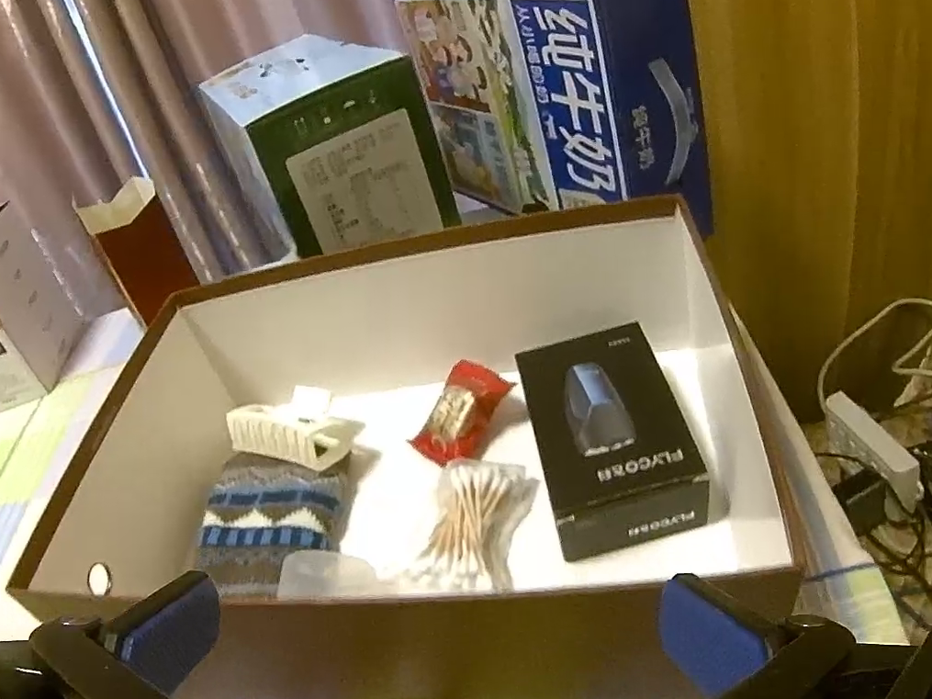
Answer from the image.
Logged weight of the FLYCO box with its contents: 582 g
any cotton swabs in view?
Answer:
Yes, a bundle of them
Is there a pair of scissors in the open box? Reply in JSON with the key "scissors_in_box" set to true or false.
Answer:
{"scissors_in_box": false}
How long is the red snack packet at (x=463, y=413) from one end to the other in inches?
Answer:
3 in
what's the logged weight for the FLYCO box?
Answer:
582 g
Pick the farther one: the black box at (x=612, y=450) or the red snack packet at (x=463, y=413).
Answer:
The red snack packet
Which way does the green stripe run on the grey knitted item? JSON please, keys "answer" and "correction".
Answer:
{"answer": null, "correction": "The grey knitted item has no green stripe; its bands are blue and white."}
